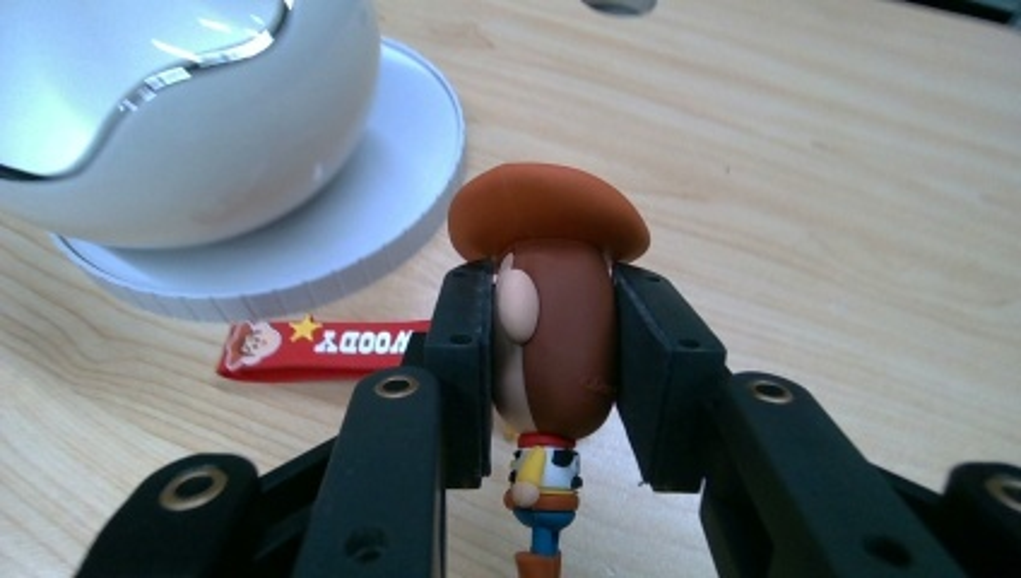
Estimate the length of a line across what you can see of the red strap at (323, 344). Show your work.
Physical size ≈ 2.0 cm
Edge pixels: (323, 323), (323, 379)
Apparent size = 379 − 323 = 56 px
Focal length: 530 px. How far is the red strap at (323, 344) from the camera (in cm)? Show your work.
Depth = focal length × physical size ÷ apparent size = 530 × 2.0 ÷ 56 = 18.9 cm
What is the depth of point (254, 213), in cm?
16.1
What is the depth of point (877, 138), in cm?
25.8
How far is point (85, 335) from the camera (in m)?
0.179
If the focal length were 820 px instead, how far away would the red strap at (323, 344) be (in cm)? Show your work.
Depth = focal length × physical size ÷ apparent size = 820 × 2.0 ÷ 56 = 29.3 cm
